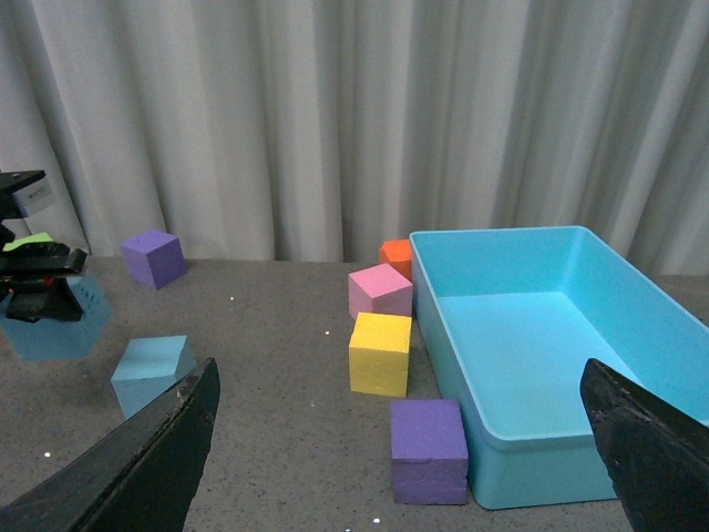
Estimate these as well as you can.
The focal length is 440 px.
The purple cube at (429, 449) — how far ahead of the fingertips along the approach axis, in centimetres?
14.7 cm forward.
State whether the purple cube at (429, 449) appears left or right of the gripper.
Looks like right.
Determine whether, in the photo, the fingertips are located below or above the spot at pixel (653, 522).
In the photo, the fingertips are above the spot at pixel (653, 522).
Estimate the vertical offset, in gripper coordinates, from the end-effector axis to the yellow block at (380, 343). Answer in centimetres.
Move the gripper 21.0 cm down.
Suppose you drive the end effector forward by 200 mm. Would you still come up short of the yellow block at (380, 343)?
Yes
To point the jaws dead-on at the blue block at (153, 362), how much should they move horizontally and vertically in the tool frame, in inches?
Move 7.8 in left and 8.4 in down.
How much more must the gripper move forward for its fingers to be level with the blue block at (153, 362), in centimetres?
That'd be 23.9 cm.
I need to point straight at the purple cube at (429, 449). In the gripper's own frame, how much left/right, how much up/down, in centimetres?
You'd move 4.8 cm right and 21.5 cm down.
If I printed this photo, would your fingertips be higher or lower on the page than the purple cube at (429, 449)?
In the photo, the fingertips appear higher than the purple cube at (429, 449).
